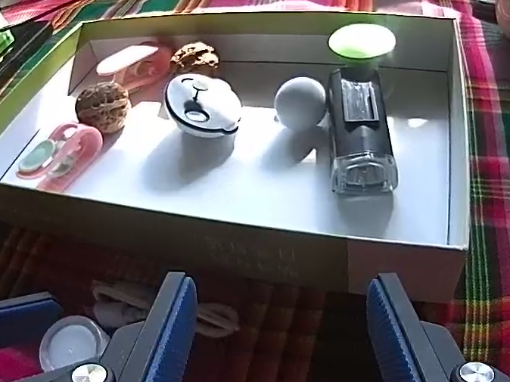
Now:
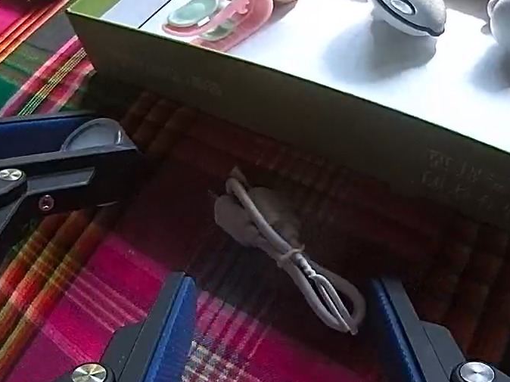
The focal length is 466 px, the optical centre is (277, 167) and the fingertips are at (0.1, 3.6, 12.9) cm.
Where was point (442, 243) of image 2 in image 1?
[242, 306]
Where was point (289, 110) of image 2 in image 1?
[113, 229]
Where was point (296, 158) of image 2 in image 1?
[127, 261]
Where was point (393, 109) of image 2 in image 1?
[183, 215]
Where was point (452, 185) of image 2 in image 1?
[234, 259]
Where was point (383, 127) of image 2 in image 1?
[176, 231]
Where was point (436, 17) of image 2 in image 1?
[229, 118]
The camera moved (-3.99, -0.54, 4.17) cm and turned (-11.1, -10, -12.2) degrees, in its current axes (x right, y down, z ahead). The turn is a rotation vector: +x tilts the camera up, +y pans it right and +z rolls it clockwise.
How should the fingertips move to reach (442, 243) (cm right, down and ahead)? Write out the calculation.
In image 1: (242, 306)
Lens distortion: too large to triangulate
Estimated depth ≈ 13.4 cm
Right of the camera ≈ 5.0 cm
Down from the camera ≈ 2.3 cm
Offset = (right, down, depth) − fingertips = (5.0, 2.3, 13.4) − (0.1, 3.6, 12.9) = (4.9, -1.3, 0.5) cm
Between the fingers? maybe
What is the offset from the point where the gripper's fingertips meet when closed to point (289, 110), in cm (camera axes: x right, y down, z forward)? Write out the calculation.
In image 1: (113, 229)
Lens distortion: too large to triangulate
Estimated depth ≈ 14.3 cm
Right of the camera = (x − centre x) × depth ÷ focal length = (289 − 277) × 14.3 ÷ 466 = 0.4 cm
Down from the camera = (y − centre y) × depth ÷ focal length = (110 − 167) × 14.3 ÷ 466 = -1.7 cm
Offset = (right, down, depth) − fingertips = (0.4, -1.7, 14.3) − (0.1, 3.6, 12.9) = (0.3, -5.3, 1.4) cm
Between the fingers? no
